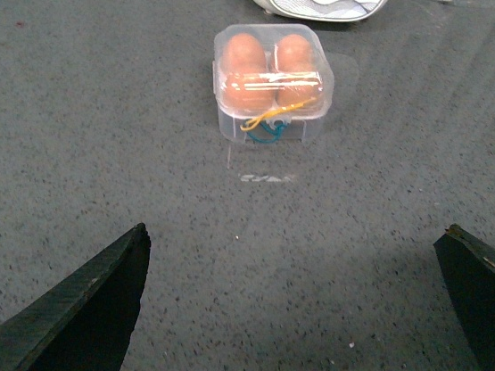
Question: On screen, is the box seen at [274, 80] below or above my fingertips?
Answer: above

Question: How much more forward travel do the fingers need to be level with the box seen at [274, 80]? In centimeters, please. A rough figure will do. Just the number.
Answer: 20

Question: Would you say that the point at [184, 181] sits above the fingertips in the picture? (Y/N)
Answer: Y

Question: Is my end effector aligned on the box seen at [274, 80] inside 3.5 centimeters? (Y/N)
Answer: Y

